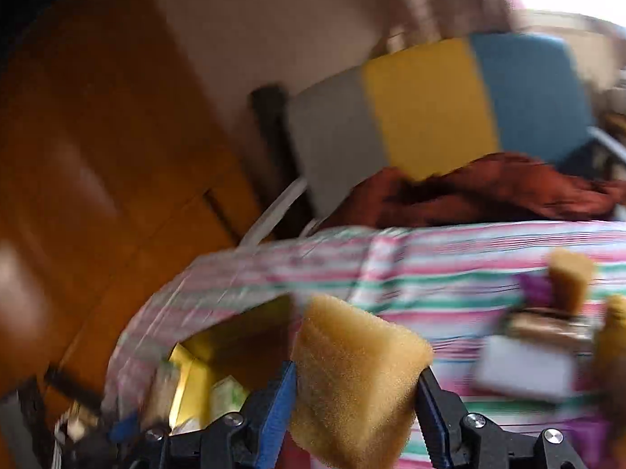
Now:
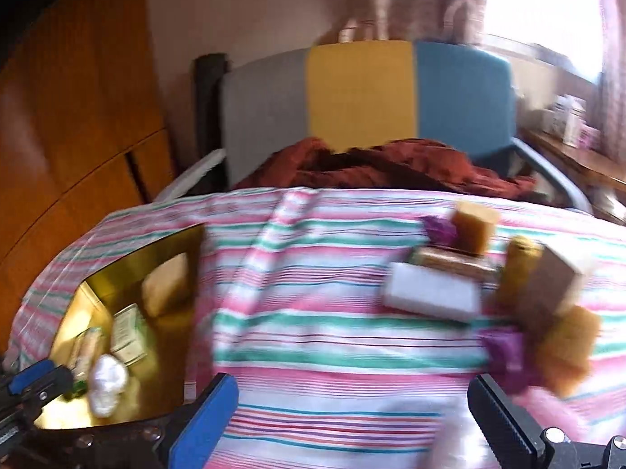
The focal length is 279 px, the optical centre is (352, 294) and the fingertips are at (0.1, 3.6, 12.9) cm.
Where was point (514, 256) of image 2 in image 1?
[609, 327]
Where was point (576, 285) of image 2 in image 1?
out of view
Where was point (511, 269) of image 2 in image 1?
[606, 340]
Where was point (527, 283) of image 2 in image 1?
[620, 359]
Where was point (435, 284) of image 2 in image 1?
[529, 364]
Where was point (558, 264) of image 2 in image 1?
out of view
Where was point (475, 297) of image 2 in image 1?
[568, 374]
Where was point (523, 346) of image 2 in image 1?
[604, 435]
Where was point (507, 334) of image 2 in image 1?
[592, 423]
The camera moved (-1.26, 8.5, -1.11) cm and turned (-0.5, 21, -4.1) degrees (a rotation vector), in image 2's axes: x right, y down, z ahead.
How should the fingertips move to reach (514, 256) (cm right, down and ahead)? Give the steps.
In image 1: (609, 327)
Lens distortion: too large to triangulate
Estimated depth: about 26.3 cm
Right of the camera: about 17.6 cm
Down from the camera: about -4.1 cm
From the fingertips = (right, down, depth) - fingertips = (17.6, -4.1, 26.3) - (0.1, 3.6, 12.9) = (17.5, -7.7, 13.4) cm
Would closing now pinch that exact spot? no
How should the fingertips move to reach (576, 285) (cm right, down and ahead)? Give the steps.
In image 1: out of view, so can't triangulate
Estimated depth: about 18.5 cm
Right of the camera: about 19.7 cm
Down from the camera: about -0.8 cm
From the fingertips = (right, down, depth) - fingertips = (19.7, -0.8, 18.5) - (0.1, 3.6, 12.9) = (19.6, -4.4, 5.6) cm
Would closing now pinch that exact spot? no
